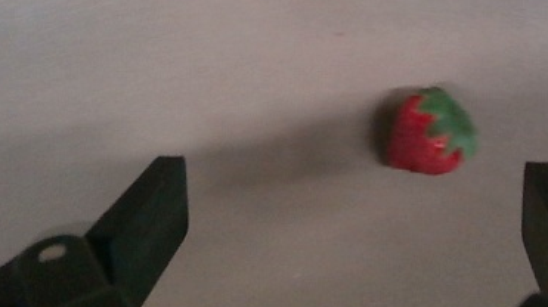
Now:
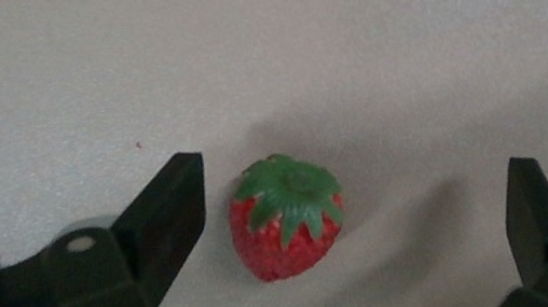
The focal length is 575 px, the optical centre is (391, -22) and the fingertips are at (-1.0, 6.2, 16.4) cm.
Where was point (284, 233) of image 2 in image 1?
[446, 148]
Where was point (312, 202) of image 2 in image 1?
[466, 135]
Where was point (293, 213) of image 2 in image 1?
[456, 138]
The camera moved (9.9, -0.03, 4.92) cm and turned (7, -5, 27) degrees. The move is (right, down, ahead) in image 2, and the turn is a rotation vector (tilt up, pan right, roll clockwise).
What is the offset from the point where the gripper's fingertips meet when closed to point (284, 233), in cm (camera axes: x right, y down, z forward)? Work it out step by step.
Match in image 1: (446, 148)
Lens distortion: small
Corrected for the turn = (446, 148) rotated by (-7, 5, -27) degrees = (592, 170)
Parallax in x = 592 - 284 = 308 px
Pixels from centre = 592 - 391 = 201 px
Depth = (focal length * move right - pixels from centre * move ahead) / parallax = (575 * 9.9 - 201 * 4.92) / 308 = (5692.5 - 988.92) / 308 = 4703.58 / 308 = 15.3 cm
Right of the camera = (x - centre x) * depth / focal length = (284 - 391) * 15.3 / 575 = -2.8 cm
Down from the camera = (y - centre y) * depth / focal length = (233 - (-22)) * 15.3 / 575 = 6.8 cm
Offset = (right, down, depth) - fingertips = (-2.8, 6.8, 15.3) - (-1.0, 6.2, 16.4) = (-1.8, 0.6, -1.1) cm
Between the fingers? yes
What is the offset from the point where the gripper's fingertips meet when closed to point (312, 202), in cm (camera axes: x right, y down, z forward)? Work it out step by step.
Match in image 1: (466, 135)
Lens distortion: small
Corrected for the turn = (466, 135) rotated by (-7, 5, -27) degrees = (604, 148)
Parallax in x = 604 - 312 = 292 px
Pixels from centre = 604 - 391 = 213 px
Depth = (focal length * move right - pixels from centre * move ahead) / parallax = (575 * 9.9 - 213 * 4.92) / 292 = (5692.5 - 1047.96) / 292 = 4644.54 / 292 = 15.9 cm
Right of the camera = (x - centre x) * depth / focal length = (312 - 391) * 15.9 / 575 = -2.2 cm
Down from the camera = (y - centre y) * depth / focal length = (202 - (-22)) * 15.9 / 575 = 6.2 cm
Offset = (right, down, depth) - fingertips = (-2.2, 6.2, 15.9) - (-1.0, 6.2, 16.4) = (-1.2, 0.0, -0.5) cm
Between the fingers? yes
